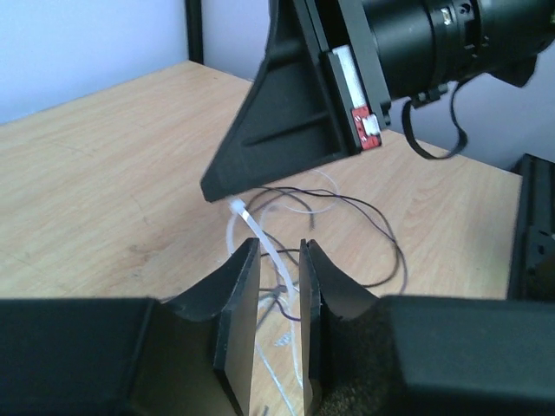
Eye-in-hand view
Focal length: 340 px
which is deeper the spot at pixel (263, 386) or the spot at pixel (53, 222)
spot at pixel (53, 222)
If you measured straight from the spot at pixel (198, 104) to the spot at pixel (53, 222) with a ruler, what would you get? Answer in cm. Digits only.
33.1
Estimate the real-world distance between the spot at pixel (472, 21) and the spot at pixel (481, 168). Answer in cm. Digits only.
43.1
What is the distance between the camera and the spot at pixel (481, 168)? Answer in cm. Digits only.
53.1
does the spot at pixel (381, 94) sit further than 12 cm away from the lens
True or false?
True
